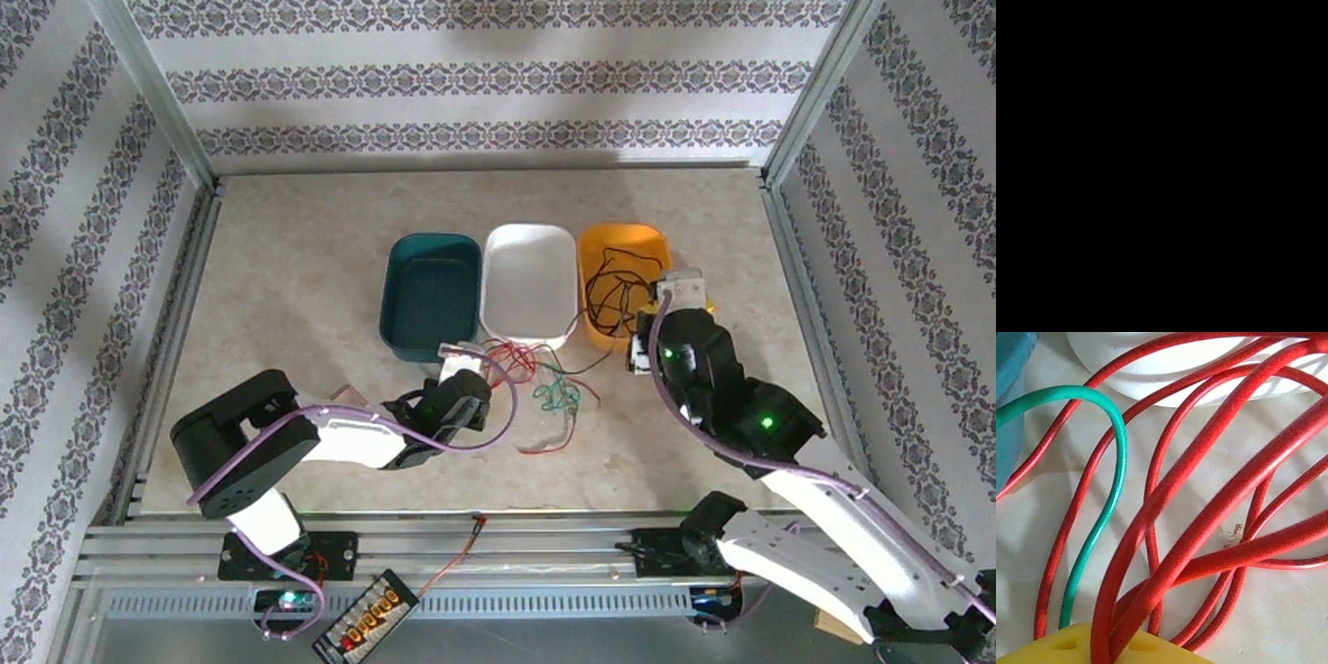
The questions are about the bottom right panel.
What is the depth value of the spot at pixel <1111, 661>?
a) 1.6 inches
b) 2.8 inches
b) 2.8 inches
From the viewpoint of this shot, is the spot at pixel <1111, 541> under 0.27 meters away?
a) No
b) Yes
b) Yes
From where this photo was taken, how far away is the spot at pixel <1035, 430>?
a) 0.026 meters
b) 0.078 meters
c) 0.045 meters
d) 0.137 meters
d) 0.137 meters
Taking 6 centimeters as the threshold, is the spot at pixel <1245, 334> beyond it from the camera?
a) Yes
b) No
a) Yes
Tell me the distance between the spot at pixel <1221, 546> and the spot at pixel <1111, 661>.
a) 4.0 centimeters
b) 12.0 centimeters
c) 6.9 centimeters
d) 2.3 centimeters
c) 6.9 centimeters
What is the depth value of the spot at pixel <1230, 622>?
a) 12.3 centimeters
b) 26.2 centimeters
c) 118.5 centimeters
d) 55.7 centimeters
a) 12.3 centimeters
